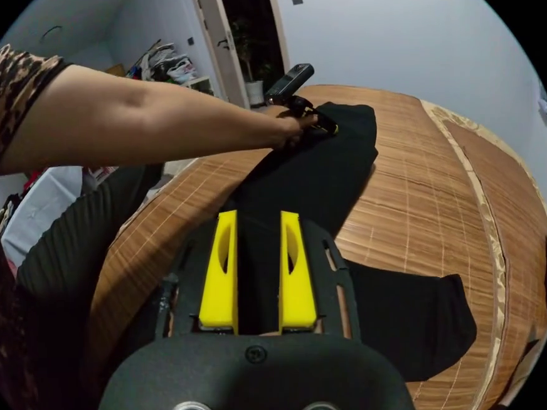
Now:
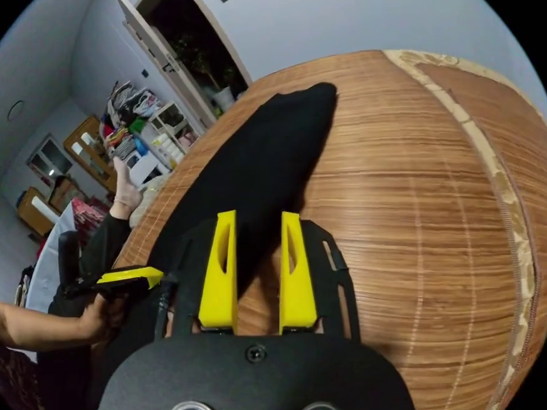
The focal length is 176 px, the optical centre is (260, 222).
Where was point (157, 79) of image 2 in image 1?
[200, 50]
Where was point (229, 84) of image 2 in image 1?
[262, 79]
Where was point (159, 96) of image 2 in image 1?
[196, 67]
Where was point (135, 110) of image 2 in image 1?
[169, 72]
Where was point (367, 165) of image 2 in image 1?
[408, 175]
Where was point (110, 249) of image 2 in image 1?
[136, 188]
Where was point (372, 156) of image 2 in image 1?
[410, 171]
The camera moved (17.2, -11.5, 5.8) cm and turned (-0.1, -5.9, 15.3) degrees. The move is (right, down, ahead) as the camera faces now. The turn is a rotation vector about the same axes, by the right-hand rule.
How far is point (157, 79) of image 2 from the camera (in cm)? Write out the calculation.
Same point in image 1: (200, 50)
Lens distortion: too large to triangulate
Depth by eye ≈ 165.2 cm
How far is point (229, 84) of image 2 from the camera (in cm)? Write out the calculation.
Same point in image 1: (262, 79)
Lens distortion: too large to triangulate
Depth by eye ≈ 261.4 cm
